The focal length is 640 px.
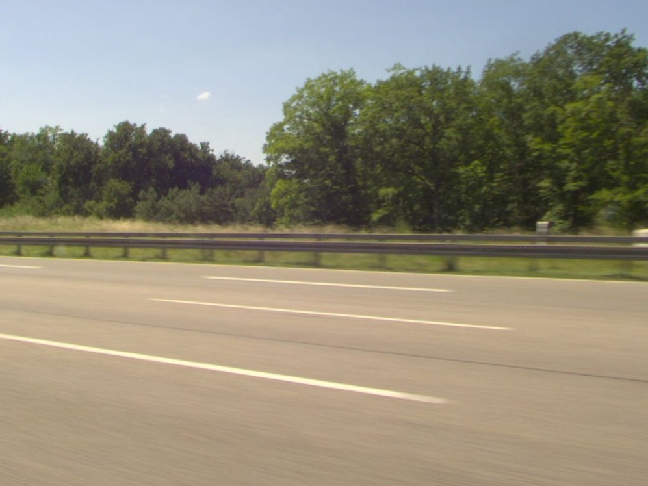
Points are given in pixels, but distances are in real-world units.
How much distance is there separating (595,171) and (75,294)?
44858mm

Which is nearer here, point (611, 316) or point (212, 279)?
point (611, 316)

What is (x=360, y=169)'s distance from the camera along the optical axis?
67704 mm

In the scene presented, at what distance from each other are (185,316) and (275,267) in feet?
31.2

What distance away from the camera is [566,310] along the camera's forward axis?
10.7 m

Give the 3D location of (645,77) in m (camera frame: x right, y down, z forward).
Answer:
(24.63, -12.36, 51.53)

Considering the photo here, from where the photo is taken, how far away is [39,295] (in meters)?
11.6

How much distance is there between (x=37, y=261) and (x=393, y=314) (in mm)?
15137

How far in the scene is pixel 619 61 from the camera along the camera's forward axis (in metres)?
52.4

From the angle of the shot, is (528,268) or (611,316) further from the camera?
(528,268)

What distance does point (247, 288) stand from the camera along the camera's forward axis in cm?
1352

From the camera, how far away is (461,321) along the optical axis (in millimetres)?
9494

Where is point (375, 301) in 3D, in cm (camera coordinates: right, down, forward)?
(89, 99, 1157)

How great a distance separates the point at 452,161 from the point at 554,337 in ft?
155

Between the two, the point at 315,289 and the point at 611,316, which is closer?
the point at 611,316

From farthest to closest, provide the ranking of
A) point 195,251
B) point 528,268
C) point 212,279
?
1. point 195,251
2. point 528,268
3. point 212,279

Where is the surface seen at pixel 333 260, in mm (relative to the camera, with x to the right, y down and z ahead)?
(262, 540, 21590)

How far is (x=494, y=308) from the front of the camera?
1078 cm

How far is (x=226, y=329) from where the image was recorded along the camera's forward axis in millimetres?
8463

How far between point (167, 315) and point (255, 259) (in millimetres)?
10661

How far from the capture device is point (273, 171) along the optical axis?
66710mm

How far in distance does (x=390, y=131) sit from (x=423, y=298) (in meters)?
45.5

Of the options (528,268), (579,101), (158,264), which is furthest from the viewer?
(579,101)
